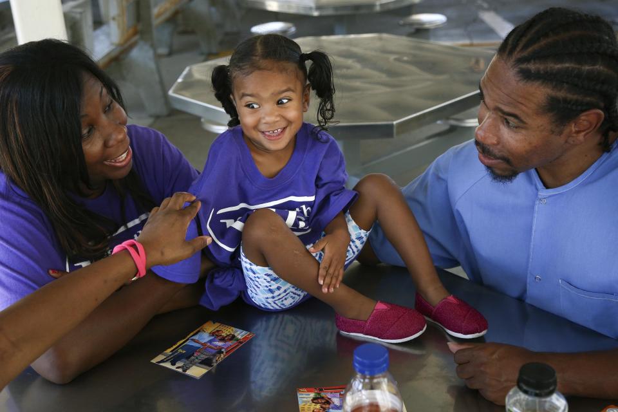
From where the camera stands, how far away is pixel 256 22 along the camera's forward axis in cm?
899

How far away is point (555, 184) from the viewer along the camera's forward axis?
161 cm

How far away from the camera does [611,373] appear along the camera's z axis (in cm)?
132

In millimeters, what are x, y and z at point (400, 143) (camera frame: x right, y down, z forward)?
(699, -482, 5031)

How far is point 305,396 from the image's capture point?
54.6 inches

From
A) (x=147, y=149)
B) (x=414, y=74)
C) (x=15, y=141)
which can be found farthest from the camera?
(x=414, y=74)

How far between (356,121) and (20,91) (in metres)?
1.45

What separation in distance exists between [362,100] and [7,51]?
1.66 metres

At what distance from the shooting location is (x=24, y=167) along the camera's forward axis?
154 centimetres

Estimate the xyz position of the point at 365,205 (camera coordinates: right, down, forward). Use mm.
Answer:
(156, -3, 1812)

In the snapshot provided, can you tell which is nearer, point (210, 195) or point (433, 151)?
point (210, 195)

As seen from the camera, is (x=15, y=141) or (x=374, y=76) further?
(x=374, y=76)

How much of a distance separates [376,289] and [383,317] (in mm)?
218

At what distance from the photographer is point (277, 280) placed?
1657 mm

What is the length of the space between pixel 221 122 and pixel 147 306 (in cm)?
144

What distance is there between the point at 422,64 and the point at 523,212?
1906mm

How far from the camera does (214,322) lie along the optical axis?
170 centimetres

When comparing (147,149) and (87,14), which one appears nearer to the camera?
(147,149)

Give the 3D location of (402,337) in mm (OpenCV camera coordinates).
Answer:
(226, 316, 1584)

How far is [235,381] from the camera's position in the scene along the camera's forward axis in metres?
1.45

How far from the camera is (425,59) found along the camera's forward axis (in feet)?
11.4

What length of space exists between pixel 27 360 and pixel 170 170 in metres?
0.81

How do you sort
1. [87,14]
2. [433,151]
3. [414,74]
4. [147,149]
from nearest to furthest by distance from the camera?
[147,149] → [414,74] → [433,151] → [87,14]
